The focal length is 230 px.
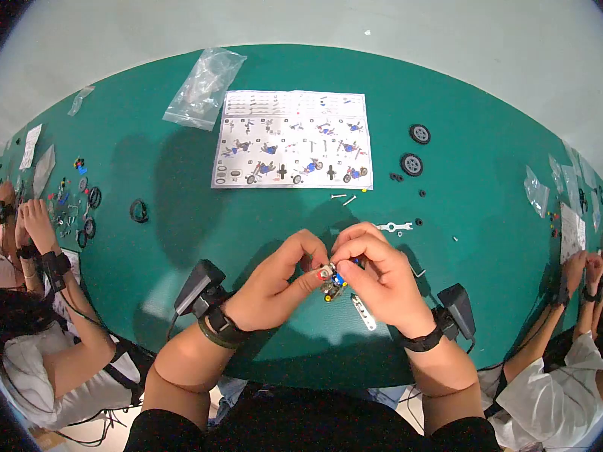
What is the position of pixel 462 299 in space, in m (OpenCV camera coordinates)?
(0.174, 0.082, 0.198)

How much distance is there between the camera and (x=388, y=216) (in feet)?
1.029

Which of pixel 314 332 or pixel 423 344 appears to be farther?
pixel 314 332

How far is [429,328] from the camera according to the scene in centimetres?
20.9

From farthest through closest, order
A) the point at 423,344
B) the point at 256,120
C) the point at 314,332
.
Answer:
the point at 256,120, the point at 314,332, the point at 423,344

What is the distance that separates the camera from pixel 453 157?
321mm

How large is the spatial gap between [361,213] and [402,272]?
12.7cm

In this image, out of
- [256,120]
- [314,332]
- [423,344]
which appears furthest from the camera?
[256,120]

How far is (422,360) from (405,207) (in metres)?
0.215

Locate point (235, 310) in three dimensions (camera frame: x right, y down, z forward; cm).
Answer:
(-6.8, 8.5, 21.8)

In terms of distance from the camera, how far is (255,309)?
210mm

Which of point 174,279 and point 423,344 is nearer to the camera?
point 423,344

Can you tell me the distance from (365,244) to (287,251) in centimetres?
7.5

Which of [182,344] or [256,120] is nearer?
[182,344]

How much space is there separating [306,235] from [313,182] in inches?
4.65

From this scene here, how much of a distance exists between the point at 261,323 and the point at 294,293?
1.83 inches

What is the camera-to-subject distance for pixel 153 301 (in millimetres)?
298

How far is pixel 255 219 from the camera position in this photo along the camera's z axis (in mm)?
309

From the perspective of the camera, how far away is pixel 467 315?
198mm

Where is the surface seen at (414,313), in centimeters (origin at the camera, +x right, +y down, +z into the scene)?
(11.5, 9.1, 20.7)

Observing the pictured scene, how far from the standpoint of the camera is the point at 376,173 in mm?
320

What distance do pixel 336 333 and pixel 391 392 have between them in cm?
28.6

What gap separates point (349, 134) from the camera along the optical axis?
0.328 m
